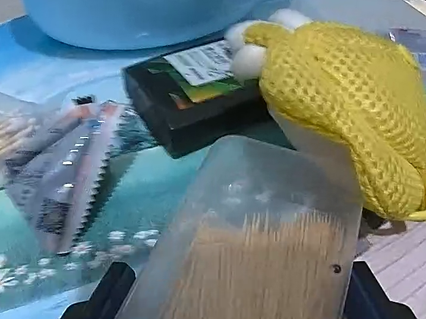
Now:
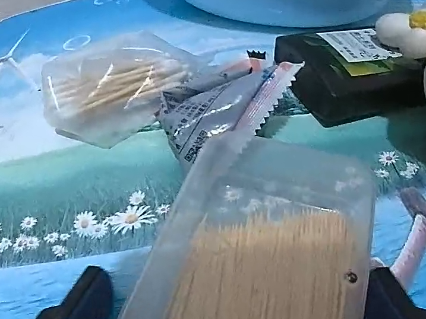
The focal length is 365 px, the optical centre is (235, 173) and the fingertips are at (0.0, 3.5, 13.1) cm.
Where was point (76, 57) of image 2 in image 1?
out of view
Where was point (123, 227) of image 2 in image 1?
out of view
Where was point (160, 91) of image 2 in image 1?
[8, 152]
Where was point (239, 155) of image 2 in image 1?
[83, 207]
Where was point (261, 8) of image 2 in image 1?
[120, 33]
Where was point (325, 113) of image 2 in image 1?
[170, 146]
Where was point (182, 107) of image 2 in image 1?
[22, 176]
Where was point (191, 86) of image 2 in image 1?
[30, 147]
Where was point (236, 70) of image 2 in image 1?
[67, 122]
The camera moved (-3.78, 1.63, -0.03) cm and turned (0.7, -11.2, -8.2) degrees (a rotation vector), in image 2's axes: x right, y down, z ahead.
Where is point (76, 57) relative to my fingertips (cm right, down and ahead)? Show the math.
In image 1: out of view, so can't triangulate
Depth by eye: about 15.8 cm
Right of the camera: about -7.6 cm
Down from the camera: about -5.6 cm
From the fingertips = (right, down, depth) - fingertips = (-7.6, -5.6, 15.8) - (0.0, 3.5, 13.1) = (-7.6, -9.1, 2.7) cm
Between the fingers? no
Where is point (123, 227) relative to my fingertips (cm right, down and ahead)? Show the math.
In image 1: out of view, so can't triangulate
Depth by eye: about 13.7 cm
Right of the camera: about -4.4 cm
Down from the camera: about 2.1 cm
From the fingertips = (right, down, depth) - fingertips = (-4.4, 2.1, 13.7) - (0.0, 3.5, 13.1) = (-4.4, -1.4, 0.6) cm
Between the fingers? maybe
